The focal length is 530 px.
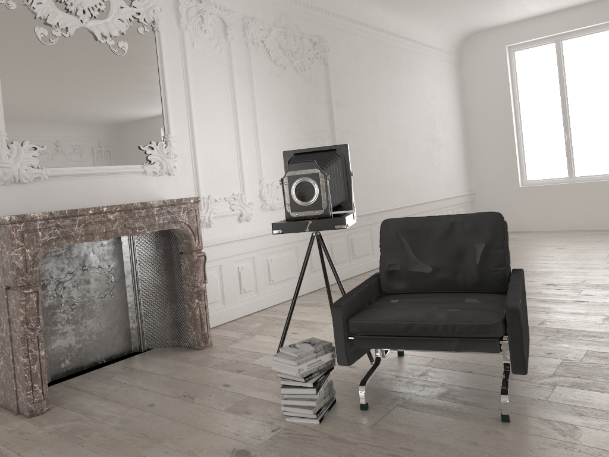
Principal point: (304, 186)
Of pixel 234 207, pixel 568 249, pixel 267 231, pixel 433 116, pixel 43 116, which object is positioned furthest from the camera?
pixel 433 116

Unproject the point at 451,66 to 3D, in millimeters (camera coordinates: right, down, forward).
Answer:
(2783, -2269, 9941)

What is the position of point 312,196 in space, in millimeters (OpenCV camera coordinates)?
(54, 68, 3511)

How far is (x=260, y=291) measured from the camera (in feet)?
17.9

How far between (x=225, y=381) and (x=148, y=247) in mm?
1460

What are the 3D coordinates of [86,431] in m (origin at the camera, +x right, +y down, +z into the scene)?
(-1.22, 1.37, 2.94)

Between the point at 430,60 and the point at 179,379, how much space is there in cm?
730

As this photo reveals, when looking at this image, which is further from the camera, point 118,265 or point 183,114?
point 183,114

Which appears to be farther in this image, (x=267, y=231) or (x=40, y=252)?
(x=267, y=231)

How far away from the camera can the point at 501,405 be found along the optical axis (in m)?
2.58

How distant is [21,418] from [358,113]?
530 centimetres

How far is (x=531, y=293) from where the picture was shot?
506cm

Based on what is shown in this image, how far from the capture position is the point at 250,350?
414cm

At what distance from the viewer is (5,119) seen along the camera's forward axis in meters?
3.65

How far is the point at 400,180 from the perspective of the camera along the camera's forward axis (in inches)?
316

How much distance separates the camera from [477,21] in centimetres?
924

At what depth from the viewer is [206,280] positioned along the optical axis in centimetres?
432

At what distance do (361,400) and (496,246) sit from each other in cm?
124

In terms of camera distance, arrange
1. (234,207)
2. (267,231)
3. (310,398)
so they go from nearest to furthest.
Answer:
(310,398) → (234,207) → (267,231)

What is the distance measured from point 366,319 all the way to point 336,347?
242 millimetres

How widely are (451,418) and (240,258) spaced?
2992 mm

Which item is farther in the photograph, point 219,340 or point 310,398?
point 219,340

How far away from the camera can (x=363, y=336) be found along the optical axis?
281cm
